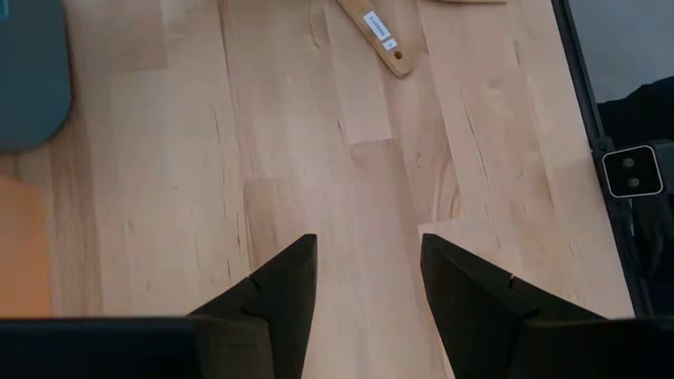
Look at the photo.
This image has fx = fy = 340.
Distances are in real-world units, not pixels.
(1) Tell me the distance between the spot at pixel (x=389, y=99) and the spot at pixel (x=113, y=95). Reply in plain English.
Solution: They're about 22.8 cm apart.
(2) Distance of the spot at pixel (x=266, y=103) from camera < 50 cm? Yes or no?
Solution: Yes.
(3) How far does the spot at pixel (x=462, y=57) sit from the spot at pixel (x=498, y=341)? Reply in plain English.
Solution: 31.9 cm or so.
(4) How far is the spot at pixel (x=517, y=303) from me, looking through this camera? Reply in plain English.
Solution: Somewhere near 6.3 cm.
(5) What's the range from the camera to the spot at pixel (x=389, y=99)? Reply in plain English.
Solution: The camera is 30.7 cm from the spot at pixel (x=389, y=99).
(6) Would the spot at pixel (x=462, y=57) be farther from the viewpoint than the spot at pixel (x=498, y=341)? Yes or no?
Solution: Yes.
